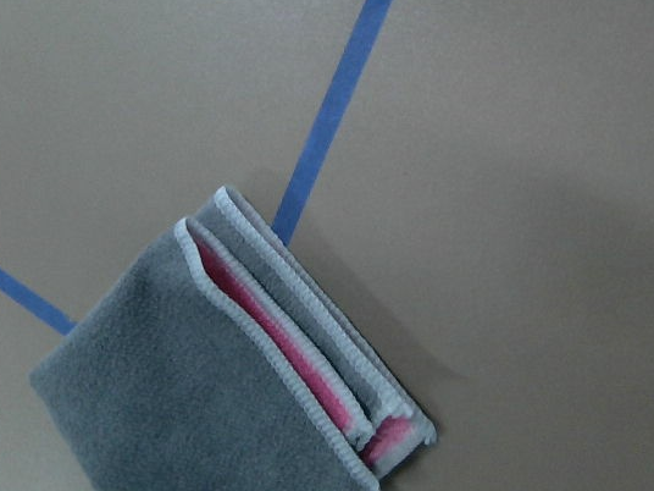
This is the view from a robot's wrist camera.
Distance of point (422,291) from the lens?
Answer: The depth is 8.0 in.
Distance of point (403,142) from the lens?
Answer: The depth is 8.1 in.
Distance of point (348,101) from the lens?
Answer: The depth is 8.4 in.
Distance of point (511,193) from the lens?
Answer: The depth is 7.5 in.
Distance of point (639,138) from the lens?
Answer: The depth is 6.9 in.
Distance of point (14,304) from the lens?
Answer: The depth is 11.4 in.
